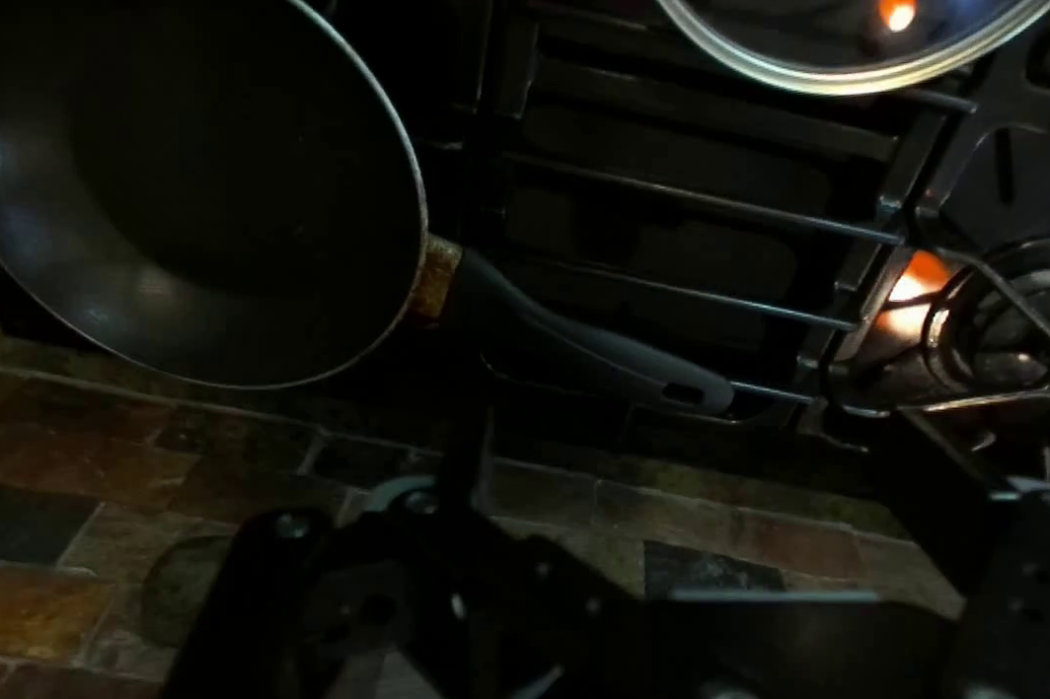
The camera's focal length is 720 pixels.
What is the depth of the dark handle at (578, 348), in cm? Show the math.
Real size ≈ 13.4 cm
Opposite edges: (450, 284), (706, 413)
Size in pixels = sqrt((706 - 450)^2 + (413 - 284)^2) = 287 px
Distance = focal length * real size / size in pixels = 720 * 13.4 / 287 = 33.6 cm
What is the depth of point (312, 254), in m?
0.355
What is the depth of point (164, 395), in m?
0.494
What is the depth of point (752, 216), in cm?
36.9
